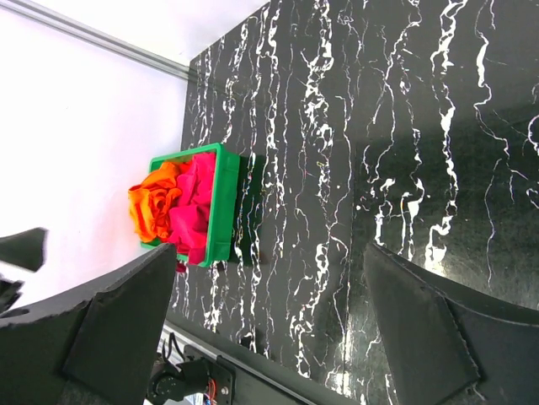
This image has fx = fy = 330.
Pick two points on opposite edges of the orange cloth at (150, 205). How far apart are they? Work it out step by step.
Physical size ≈ 20.0 cm
Endpoints: (141, 239), (163, 163)
Size in pixels = √((163 - 141)² + (239 - 163)²) = 79 px
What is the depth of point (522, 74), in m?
0.332
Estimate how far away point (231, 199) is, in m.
0.674
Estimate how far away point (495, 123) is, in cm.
34.5
